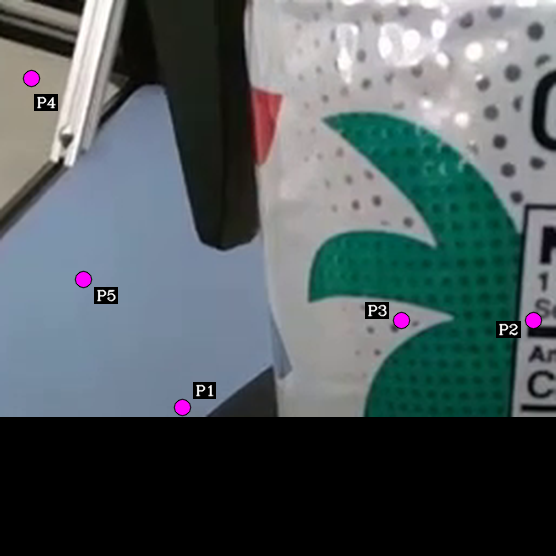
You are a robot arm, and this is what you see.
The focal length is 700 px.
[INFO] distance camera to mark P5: 18.7 inches
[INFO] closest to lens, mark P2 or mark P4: mark P2
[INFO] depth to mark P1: 16.0 inches
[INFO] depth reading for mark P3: 2.4 inches
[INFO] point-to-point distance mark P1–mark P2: 14.7 inches
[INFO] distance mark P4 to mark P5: 64.7 inches
